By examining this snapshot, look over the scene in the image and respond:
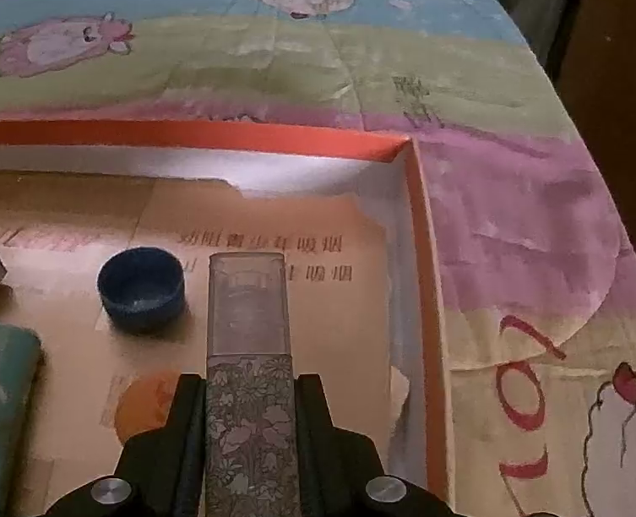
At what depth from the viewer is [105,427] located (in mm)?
148

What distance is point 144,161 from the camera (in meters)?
0.219

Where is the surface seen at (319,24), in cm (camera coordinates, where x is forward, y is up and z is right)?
(35.8, 17.2, 0.5)

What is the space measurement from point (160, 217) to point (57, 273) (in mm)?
49

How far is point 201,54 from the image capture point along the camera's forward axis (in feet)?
1.029

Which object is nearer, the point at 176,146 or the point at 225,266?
the point at 225,266

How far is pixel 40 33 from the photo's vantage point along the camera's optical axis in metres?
0.345

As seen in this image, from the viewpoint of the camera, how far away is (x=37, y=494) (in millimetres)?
130

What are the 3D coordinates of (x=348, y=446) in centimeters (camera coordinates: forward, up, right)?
(9.3, -3.5, 0.6)

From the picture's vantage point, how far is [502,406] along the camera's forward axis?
0.554 ft

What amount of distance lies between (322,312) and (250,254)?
0.056 metres

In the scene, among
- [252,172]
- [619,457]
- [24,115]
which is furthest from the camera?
[24,115]

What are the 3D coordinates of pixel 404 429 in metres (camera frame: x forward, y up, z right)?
(0.153, -0.052, 0.028)

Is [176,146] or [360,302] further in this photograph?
[176,146]

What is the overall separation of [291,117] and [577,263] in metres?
0.161

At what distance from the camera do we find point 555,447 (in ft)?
0.521

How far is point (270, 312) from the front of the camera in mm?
123

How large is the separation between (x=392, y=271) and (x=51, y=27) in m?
0.347

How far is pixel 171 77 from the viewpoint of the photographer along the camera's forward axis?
291mm

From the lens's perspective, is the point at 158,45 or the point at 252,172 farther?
the point at 158,45

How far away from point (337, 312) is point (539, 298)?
3.42 inches

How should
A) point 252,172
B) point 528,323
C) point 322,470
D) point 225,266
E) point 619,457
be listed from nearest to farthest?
point 322,470, point 225,266, point 619,457, point 528,323, point 252,172

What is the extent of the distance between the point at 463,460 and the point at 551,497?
0.113 ft
